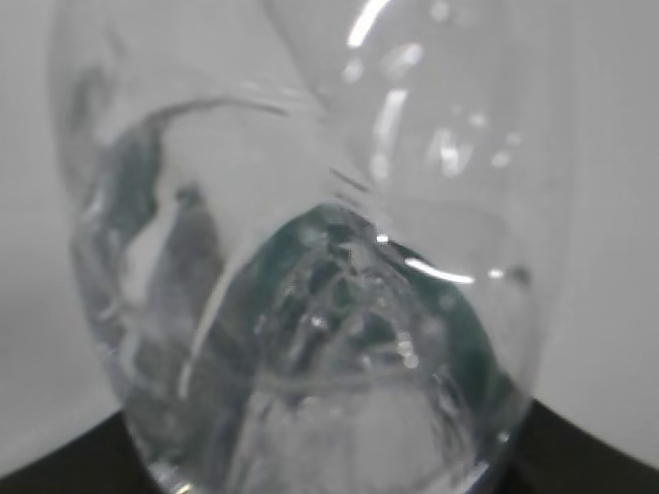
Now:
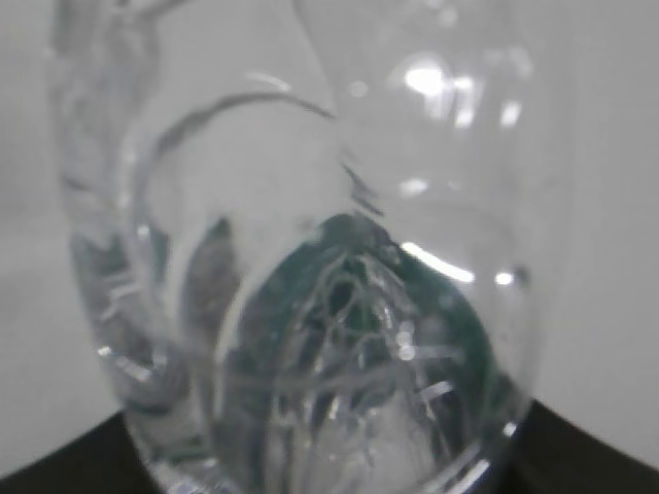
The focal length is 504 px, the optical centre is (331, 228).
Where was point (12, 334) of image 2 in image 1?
hidden
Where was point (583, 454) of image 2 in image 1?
on the gripper
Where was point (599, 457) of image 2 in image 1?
on the gripper
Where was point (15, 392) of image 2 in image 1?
hidden
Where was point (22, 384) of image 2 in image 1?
hidden
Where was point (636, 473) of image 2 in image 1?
on the gripper
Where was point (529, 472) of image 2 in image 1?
on the gripper
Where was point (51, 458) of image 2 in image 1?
on the gripper
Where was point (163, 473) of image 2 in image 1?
on the gripper
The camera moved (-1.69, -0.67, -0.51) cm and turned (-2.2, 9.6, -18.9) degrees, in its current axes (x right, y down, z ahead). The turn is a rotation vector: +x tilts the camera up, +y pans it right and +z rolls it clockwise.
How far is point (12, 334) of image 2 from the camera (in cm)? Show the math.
Same point in image 1: hidden, so can't triangulate
Depth by eye ≈ 17.9 cm
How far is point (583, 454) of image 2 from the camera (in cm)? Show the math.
Same point in image 1: it moves with the camera, so can't triangulate
Depth by eye ≈ 6.6 cm
